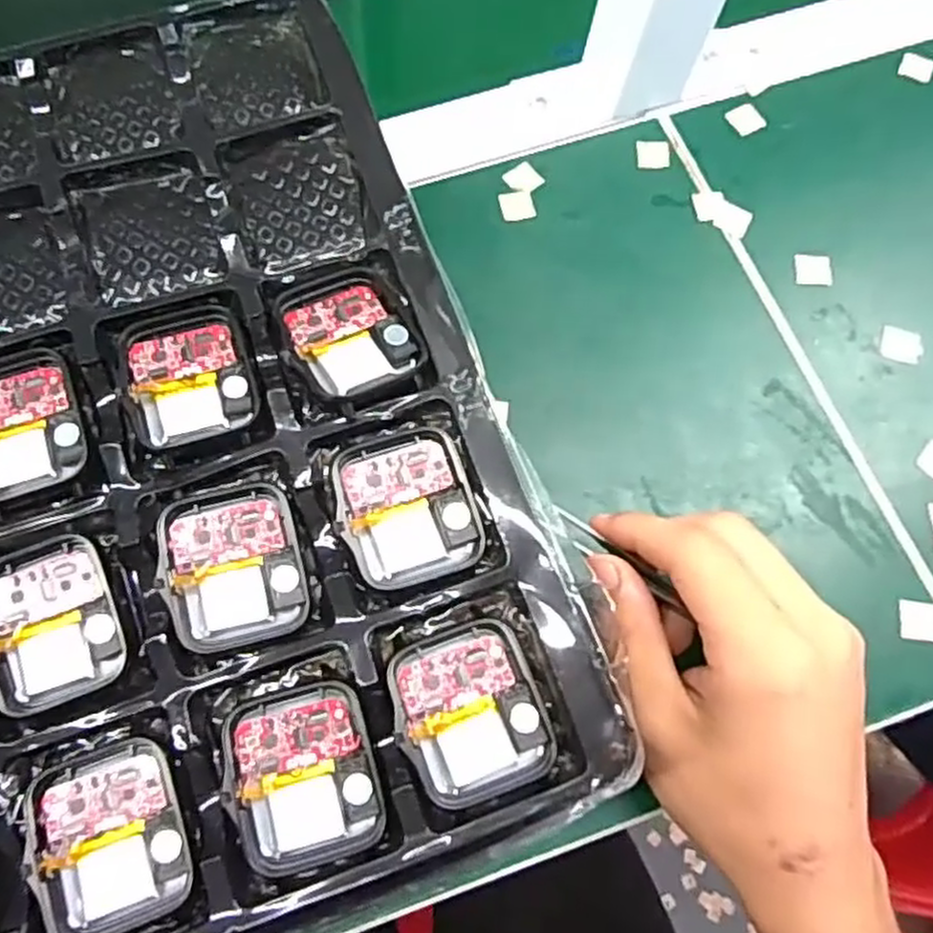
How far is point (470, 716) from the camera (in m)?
0.194
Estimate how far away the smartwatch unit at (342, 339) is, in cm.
22.5
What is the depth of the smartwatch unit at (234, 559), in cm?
20.6
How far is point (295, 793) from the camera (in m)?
0.189
